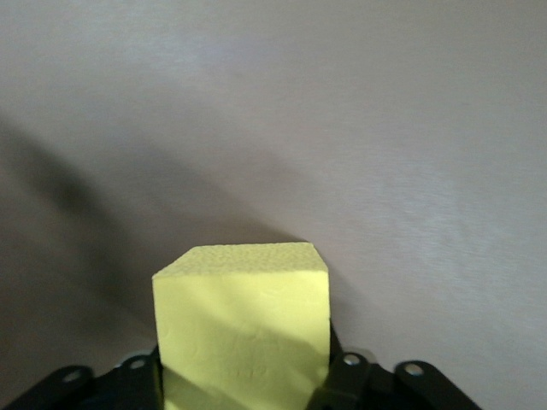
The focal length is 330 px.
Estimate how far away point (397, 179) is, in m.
0.163
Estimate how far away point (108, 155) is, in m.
0.170
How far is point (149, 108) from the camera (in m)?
0.168
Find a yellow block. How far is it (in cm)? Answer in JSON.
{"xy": [242, 309], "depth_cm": 11.0}
